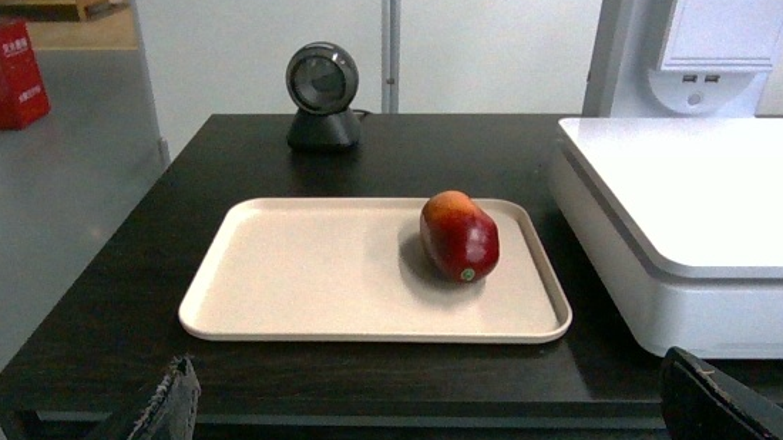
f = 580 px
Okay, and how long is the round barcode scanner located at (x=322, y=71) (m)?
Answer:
0.134 metres
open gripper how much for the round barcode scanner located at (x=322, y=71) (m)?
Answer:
0.081 metres
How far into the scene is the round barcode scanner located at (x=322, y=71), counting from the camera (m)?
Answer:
0.716 metres
